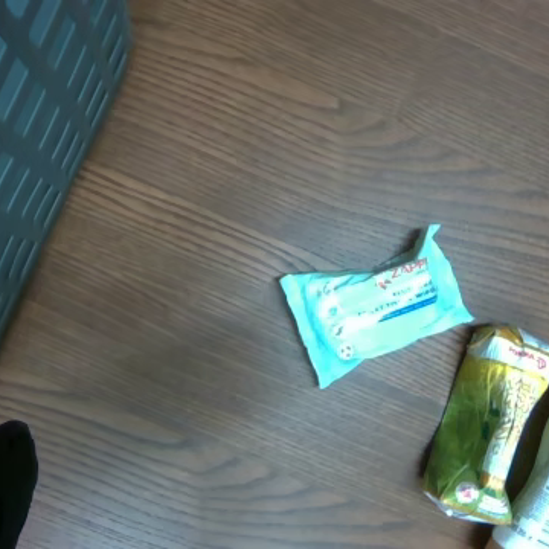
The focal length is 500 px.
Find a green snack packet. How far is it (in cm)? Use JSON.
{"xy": [510, 363], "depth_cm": 34.4}
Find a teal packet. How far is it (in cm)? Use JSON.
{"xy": [365, 311], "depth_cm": 34.8}
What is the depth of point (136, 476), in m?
0.359
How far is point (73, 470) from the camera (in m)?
0.355
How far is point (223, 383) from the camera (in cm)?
36.8
